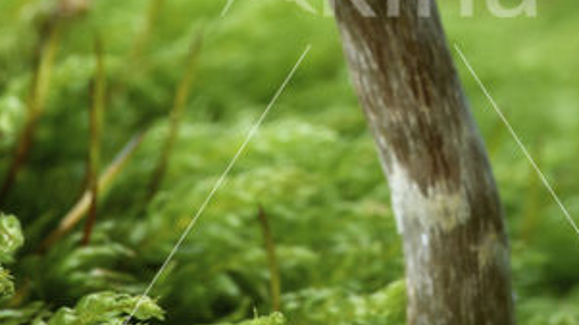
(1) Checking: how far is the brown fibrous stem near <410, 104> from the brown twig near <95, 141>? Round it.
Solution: 2 centimeters.
